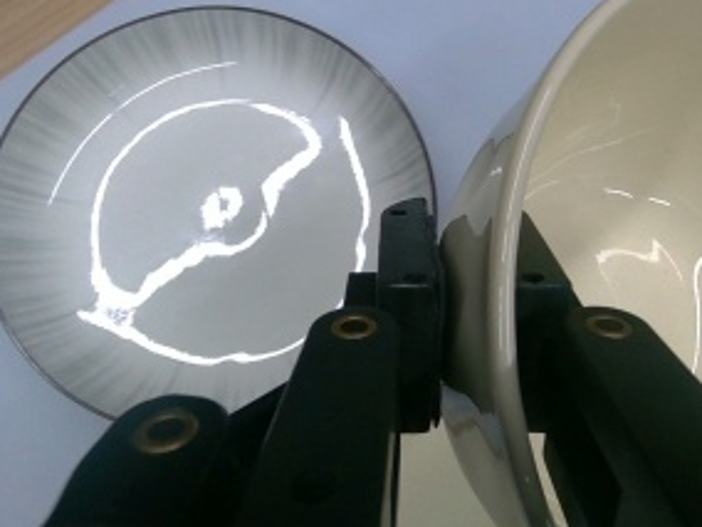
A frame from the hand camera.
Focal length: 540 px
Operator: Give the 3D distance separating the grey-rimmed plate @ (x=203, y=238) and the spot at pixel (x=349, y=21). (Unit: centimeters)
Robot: distance from the grey-rimmed plate @ (x=203, y=238) to the spot at pixel (x=349, y=21) is roughly 13.2 cm
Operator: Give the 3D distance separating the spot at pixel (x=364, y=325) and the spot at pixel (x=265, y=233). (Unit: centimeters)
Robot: distance from the spot at pixel (x=364, y=325) to the spot at pixel (x=265, y=233) is roughly 17.6 cm
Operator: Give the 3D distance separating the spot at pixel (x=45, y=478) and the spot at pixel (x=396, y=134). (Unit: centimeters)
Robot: distance from the spot at pixel (x=45, y=478) to the spot at pixel (x=396, y=134) is roughly 20.8 cm
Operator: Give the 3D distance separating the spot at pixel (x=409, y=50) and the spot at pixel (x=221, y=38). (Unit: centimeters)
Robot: distance from the spot at pixel (x=409, y=50) to the spot at pixel (x=221, y=38) is roughly 9.1 cm
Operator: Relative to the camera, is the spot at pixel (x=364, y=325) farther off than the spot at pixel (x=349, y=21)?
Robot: Nope
